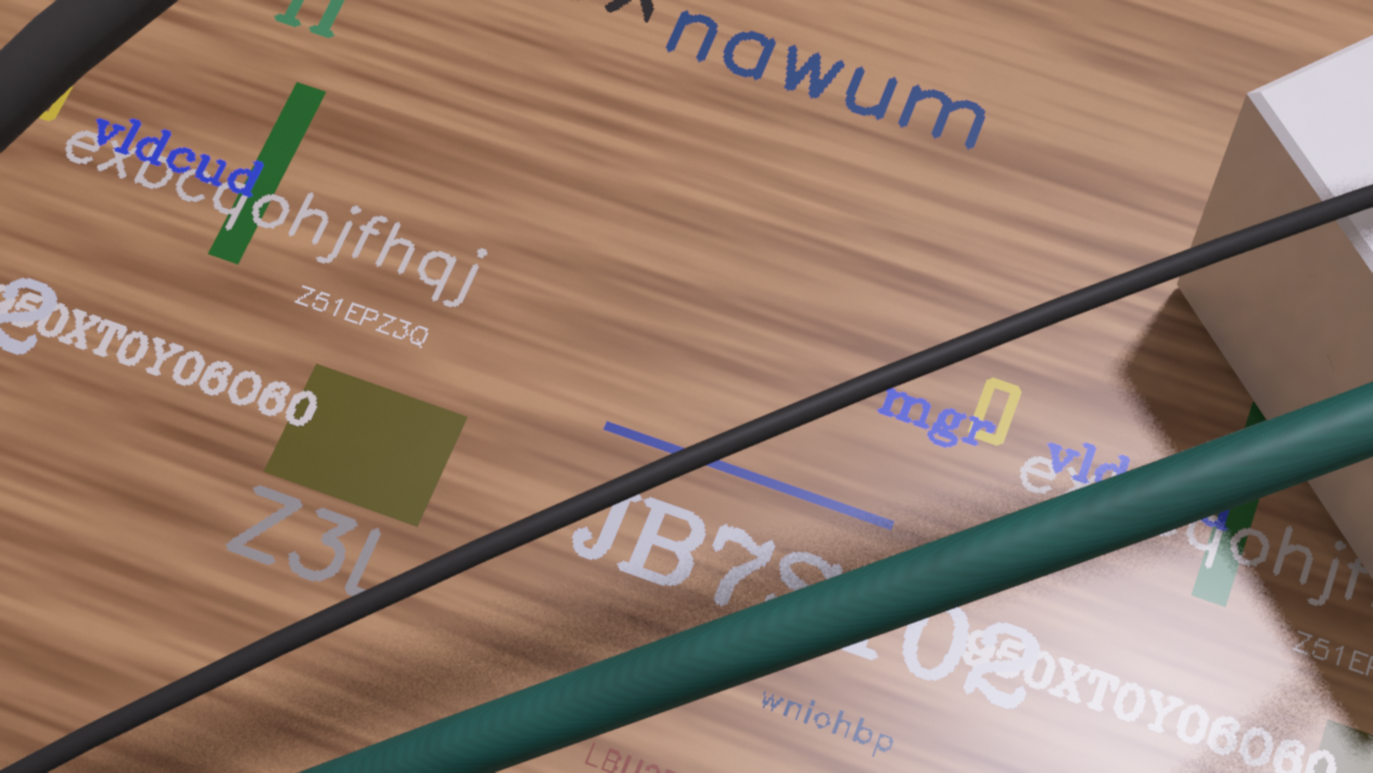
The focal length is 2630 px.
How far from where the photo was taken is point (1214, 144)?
700 mm

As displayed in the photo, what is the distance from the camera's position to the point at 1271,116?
591 millimetres

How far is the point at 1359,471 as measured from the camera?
626 mm

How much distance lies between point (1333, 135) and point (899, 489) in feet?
0.464

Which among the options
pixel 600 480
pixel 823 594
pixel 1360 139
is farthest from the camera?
pixel 600 480

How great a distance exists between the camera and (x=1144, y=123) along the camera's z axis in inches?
27.67

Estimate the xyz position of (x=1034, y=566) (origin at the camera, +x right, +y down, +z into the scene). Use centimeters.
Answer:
(5.1, 2.6, 38.4)

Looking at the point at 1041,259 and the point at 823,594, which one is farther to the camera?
the point at 1041,259

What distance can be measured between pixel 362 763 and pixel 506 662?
24.1 cm

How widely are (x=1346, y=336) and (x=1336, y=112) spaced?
0.052 m

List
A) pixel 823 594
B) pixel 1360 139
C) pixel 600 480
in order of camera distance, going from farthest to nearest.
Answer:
pixel 600 480 > pixel 1360 139 > pixel 823 594

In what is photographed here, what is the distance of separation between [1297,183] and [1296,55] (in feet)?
0.434

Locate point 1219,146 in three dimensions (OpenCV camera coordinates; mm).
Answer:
(142, -64, 700)

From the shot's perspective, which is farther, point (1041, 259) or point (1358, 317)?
point (1041, 259)

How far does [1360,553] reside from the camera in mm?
646

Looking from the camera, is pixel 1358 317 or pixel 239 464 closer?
pixel 1358 317

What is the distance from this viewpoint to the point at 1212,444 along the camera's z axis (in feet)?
1.266

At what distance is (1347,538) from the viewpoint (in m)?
0.649

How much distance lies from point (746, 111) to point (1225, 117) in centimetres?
12.8

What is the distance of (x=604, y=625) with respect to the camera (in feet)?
2.109

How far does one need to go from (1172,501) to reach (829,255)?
31.0 centimetres

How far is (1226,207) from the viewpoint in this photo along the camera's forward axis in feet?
2.071

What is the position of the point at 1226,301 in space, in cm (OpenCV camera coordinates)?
(13.5, -2.1, 65.5)
